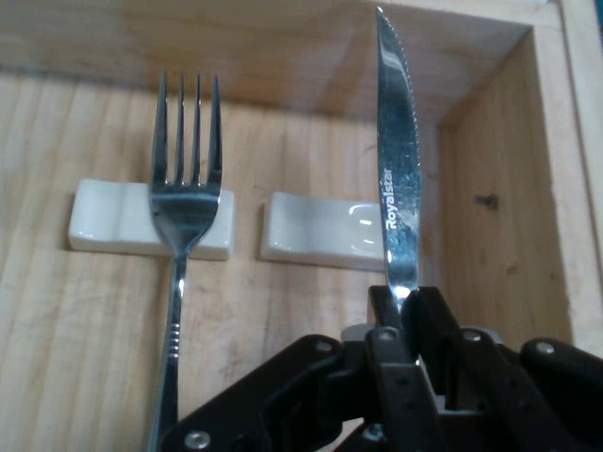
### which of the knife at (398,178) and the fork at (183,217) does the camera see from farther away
The fork.

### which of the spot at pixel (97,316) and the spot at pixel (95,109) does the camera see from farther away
The spot at pixel (95,109).

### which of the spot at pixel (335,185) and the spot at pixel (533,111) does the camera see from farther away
The spot at pixel (335,185).

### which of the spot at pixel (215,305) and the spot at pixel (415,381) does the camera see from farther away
The spot at pixel (215,305).

